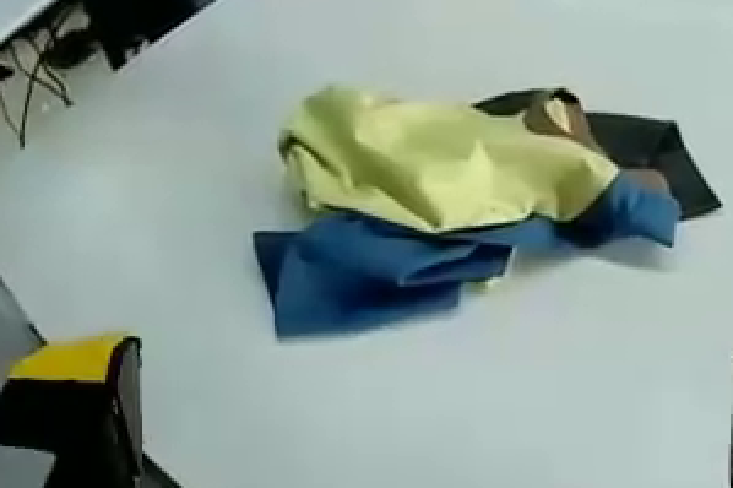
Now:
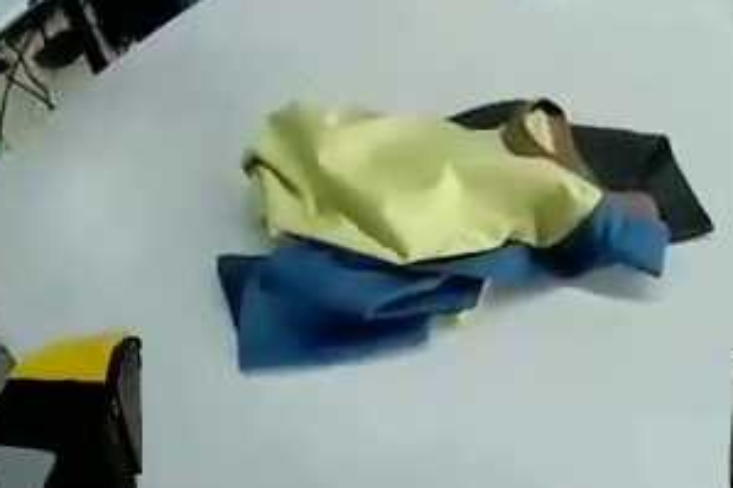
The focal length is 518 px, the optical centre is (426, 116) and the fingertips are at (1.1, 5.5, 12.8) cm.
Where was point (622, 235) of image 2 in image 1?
[638, 208]
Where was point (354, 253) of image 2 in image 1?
[389, 223]
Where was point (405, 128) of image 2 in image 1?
[434, 112]
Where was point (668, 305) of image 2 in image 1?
[681, 275]
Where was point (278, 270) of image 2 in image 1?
[315, 242]
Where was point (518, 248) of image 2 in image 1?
[541, 221]
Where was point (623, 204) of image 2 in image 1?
[638, 180]
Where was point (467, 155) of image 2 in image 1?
[493, 136]
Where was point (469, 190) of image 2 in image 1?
[498, 164]
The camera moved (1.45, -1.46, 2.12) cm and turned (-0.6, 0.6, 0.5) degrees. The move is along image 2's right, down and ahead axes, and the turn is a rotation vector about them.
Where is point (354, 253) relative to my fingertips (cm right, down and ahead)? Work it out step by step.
Same point in image 1: (389, 223)
Lens distortion: too large to triangulate
Estimated depth: about 26.3 cm
Right of the camera: about -3.8 cm
Down from the camera: about 7.2 cm
Offset = (right, down, depth) - fingertips = (-3.8, 7.2, 26.3) - (1.1, 5.5, 12.8) = (-4.9, 1.7, 13.5) cm
Between the fingers? no
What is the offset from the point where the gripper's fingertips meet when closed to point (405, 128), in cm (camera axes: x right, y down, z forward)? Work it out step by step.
Same point in image 1: (434, 112)
Lens distortion: small
Without the rotation = (434, 112) rotated by (0.6, -0.6, -0.5) degrees = (429, 107)
Disparity in x = 429 - 405 = 24 px
Pixels from centre = 429 - 426 = 3 px
Depth = (focal length * move right - pixels from centre * move ahead) / disparity = (518 * 1.45 - 3 * 2.12) / 24 = (751.1 - 6.36) / 24 = 744.74 / 24 = 31.0 cm
Right of the camera = (x - centre x) * depth / focal length = (405 - 426) * 31.0 / 518 = -1.3 cm
Down from the camera = (y - centre y) * depth / focal length = (128 - 116) * 31.0 / 518 = 0.7 cm
Offset = (right, down, depth) - fingertips = (-1.3, 0.7, 31.0) - (1.1, 5.5, 12.8) = (-2.4, -4.8, 18.2) cm
Between the fingers? no
